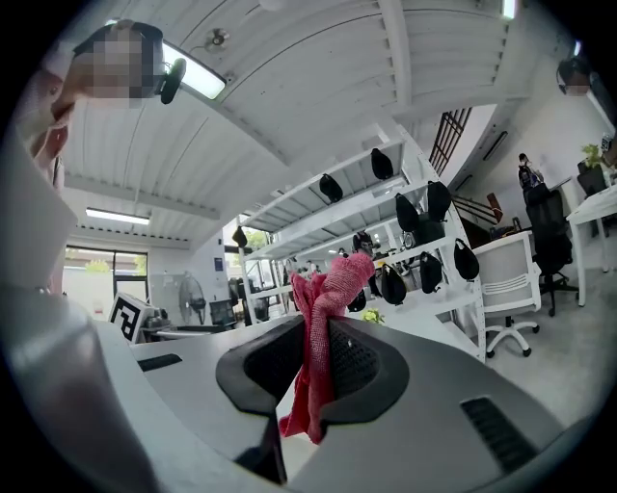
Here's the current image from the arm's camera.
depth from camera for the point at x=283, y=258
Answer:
Roughly 2058 mm from the viewpoint.
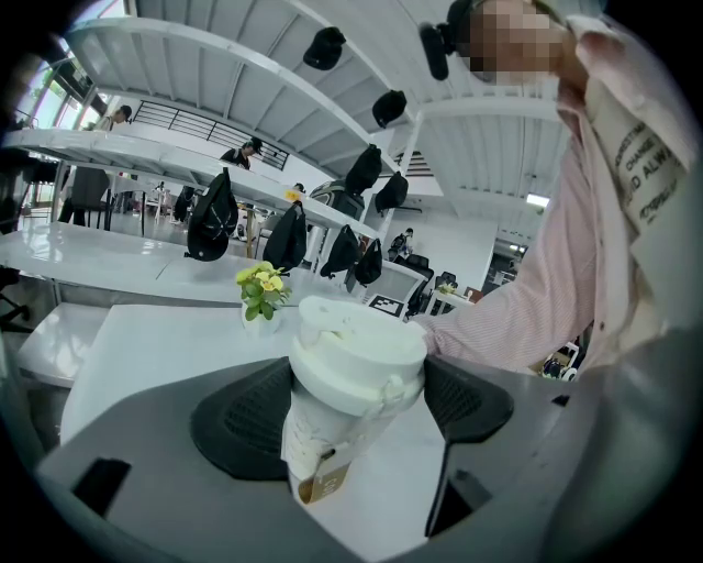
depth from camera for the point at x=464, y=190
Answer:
Roughly 2887 mm from the viewpoint.
